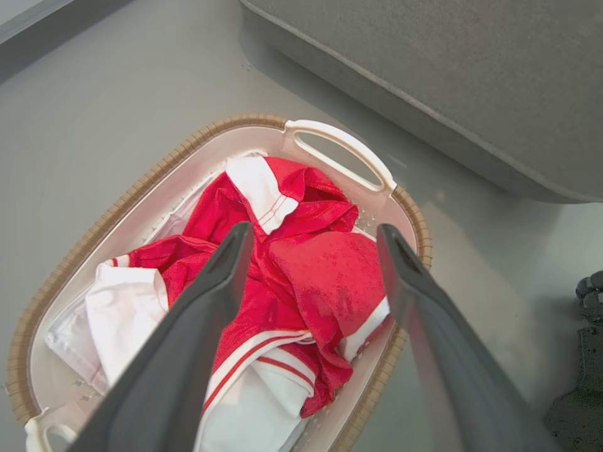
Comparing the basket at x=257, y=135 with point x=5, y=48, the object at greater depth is point x=5, y=48.
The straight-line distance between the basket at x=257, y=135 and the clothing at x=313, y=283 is 15.3 centimeters.
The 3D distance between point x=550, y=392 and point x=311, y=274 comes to 35.6 centimeters.
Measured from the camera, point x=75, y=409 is 21.4 centimeters away.
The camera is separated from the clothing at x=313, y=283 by 22.6 centimeters.
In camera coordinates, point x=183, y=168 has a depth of 26.9 centimeters.
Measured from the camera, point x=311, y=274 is 23.0 centimeters away.
